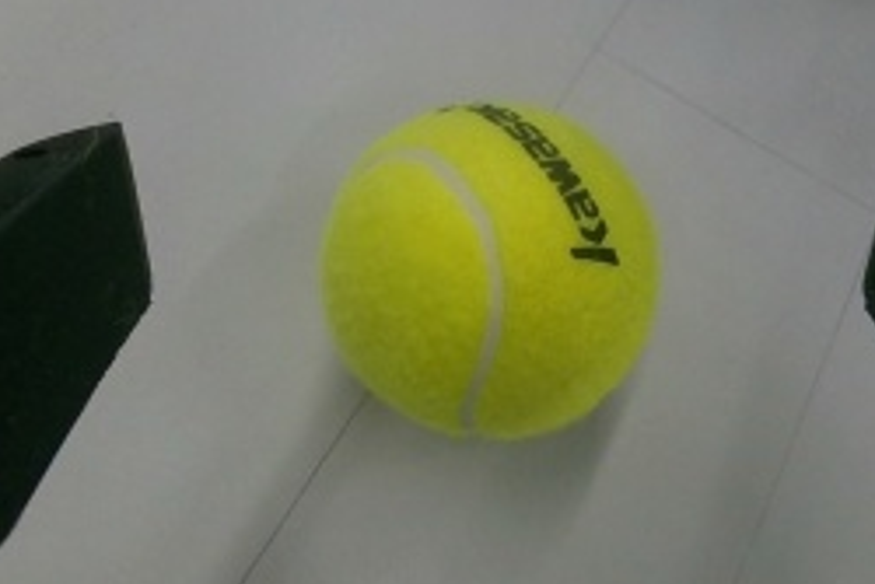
Input: camera to the tennis ball at <491, 264> distance pls
(Unit: centimetres)
Output: 12
Input: Teleop here, how wide is the tennis ball at <491, 264> so I can set the jaws in centimetres?
Output: 6
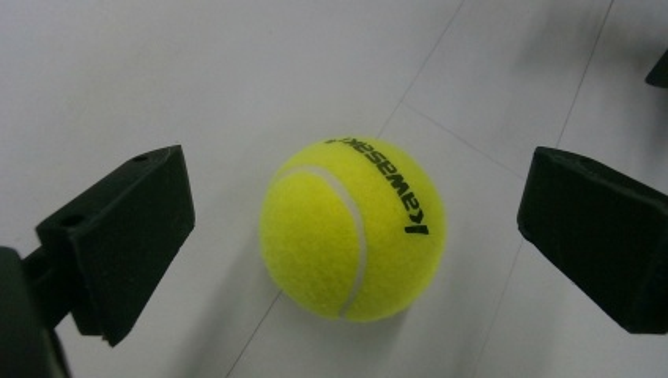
Input: camera to the tennis ball at <353, 216> distance pls
(Unit: centimetres)
Output: 10
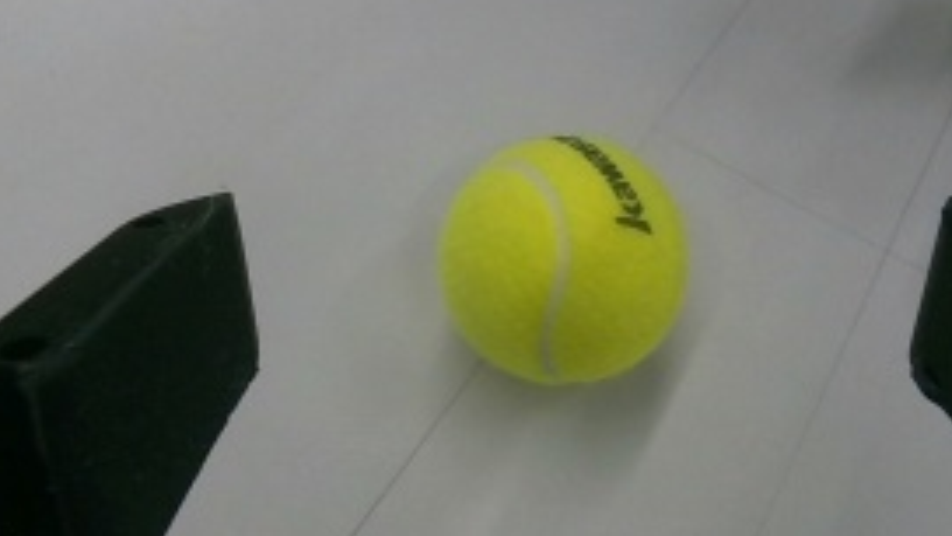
Input: camera to the tennis ball at <565, 232> distance pls
(Unit: centimetres)
Output: 18
